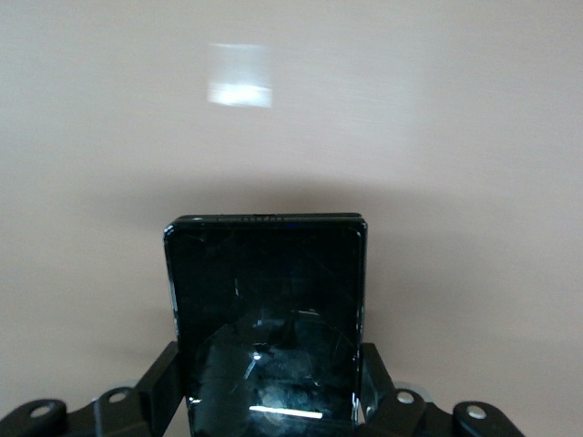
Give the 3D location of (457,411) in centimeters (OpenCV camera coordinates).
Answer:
(4.8, 5.5, 10.2)

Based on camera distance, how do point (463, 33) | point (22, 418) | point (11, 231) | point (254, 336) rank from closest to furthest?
point (22, 418) → point (254, 336) → point (463, 33) → point (11, 231)

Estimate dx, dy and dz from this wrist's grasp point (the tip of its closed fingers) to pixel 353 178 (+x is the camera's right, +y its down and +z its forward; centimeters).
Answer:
(4.2, -8.5, 2.2)

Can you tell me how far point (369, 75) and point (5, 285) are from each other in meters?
0.240

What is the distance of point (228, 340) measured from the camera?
0.132m

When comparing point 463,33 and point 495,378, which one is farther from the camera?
point 495,378

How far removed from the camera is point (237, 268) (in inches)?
4.96

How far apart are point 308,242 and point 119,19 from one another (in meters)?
0.154

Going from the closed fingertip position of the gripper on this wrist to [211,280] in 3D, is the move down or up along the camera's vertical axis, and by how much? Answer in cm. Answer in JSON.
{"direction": "up", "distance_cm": 4.1}

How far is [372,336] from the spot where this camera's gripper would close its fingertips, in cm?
6.7

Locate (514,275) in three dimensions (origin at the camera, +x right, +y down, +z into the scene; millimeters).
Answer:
(120, 29, 191)

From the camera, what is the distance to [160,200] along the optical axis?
0.194 metres

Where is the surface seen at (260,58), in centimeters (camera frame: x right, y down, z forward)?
(-1.7, -8.3, 17.7)

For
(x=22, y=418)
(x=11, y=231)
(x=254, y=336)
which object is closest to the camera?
(x=22, y=418)

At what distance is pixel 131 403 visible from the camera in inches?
4.20

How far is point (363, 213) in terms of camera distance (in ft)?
0.623

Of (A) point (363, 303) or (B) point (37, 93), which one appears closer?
(A) point (363, 303)

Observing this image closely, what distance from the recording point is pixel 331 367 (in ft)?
0.430

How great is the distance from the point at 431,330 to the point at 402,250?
0.050 m

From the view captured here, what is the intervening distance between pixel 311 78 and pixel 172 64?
0.072 m

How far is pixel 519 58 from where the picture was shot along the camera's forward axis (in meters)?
0.170

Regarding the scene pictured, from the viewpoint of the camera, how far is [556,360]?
7.86 inches

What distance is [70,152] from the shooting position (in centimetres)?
19.1

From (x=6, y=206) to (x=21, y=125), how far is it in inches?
1.86

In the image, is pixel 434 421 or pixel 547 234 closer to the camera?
pixel 434 421

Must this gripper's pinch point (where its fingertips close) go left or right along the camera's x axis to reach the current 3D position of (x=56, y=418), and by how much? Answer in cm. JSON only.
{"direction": "left", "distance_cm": 5.8}

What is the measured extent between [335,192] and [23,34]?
0.181 m
